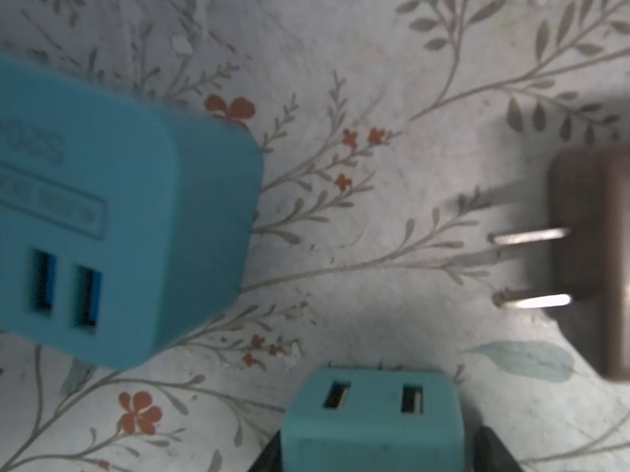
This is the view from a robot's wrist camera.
[INFO] sensor-to-point (458, 87) distance: 0.076 meters.
[INFO] depth of point (521, 421): 0.083 meters.
[INFO] depth of point (269, 25): 0.087 meters.
[INFO] depth of point (164, 197): 0.068 meters.
[INFO] point (222, 193) to point (458, 87) straight line: 0.057 meters.
[INFO] Distance (point (164, 197), point (184, 377)): 0.065 meters.
[INFO] point (379, 458) camera depth: 0.068 meters.
